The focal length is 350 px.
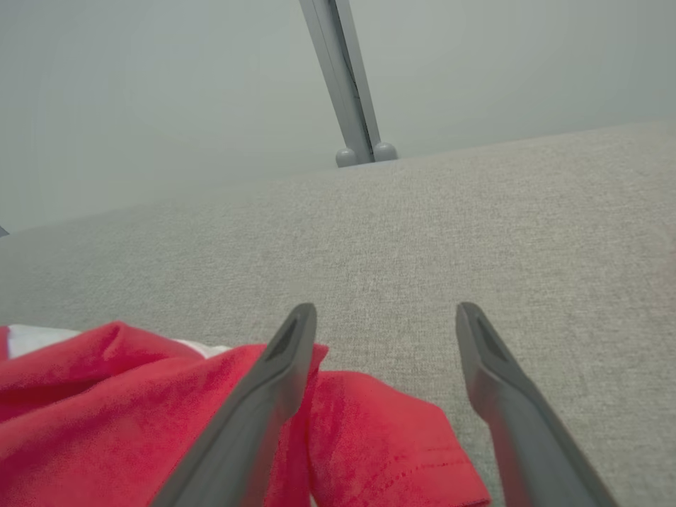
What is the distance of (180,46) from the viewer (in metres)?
0.60

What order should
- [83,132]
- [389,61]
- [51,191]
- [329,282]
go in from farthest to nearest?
[51,191] → [83,132] → [389,61] → [329,282]

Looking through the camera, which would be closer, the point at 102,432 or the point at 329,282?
the point at 102,432

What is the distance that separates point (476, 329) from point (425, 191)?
179 millimetres

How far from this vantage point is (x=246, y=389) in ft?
0.25

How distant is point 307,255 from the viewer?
0.23 meters

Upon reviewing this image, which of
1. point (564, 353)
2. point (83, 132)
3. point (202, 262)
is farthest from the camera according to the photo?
point (83, 132)

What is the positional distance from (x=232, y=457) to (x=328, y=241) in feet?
0.59

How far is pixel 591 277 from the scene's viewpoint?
0.15 meters

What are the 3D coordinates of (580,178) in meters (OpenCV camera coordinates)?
(0.158, -0.050, 0.214)

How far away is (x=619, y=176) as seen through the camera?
0.20 metres

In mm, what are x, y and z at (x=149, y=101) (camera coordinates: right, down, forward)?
(-334, -269, 677)

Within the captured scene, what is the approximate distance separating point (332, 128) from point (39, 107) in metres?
0.57

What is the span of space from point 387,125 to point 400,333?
1.736ft

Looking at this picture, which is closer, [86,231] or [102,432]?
[102,432]

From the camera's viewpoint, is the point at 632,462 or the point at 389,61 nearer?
the point at 632,462

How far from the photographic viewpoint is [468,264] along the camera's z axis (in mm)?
180

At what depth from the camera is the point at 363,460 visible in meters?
0.10

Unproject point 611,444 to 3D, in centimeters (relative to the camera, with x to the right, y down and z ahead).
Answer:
(9.2, 6.4, 10.2)

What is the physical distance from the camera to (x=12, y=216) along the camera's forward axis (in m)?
0.97

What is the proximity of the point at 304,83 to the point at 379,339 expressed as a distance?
0.55 meters

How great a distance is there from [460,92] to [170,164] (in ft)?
1.90

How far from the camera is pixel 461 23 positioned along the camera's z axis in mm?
491
